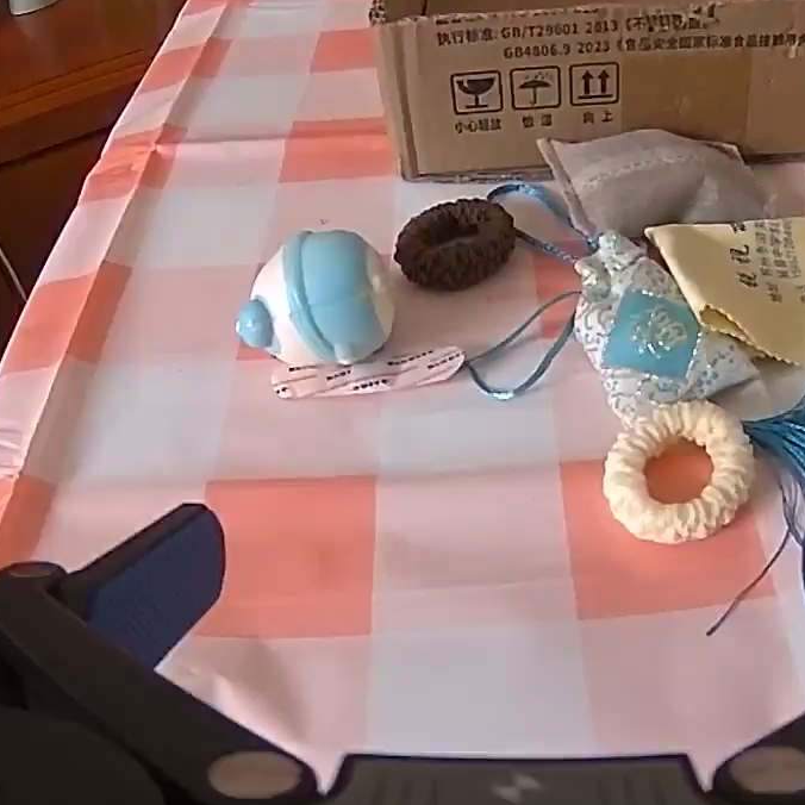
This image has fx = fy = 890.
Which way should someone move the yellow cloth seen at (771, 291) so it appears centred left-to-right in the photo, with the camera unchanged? Left
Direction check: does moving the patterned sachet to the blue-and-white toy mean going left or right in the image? Left
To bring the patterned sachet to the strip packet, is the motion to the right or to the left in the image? Left
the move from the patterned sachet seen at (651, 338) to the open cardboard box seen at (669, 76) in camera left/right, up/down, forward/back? 2.0 cm to the right / 10.6 cm up / 7.4 cm forward
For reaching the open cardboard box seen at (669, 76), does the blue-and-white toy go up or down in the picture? Up
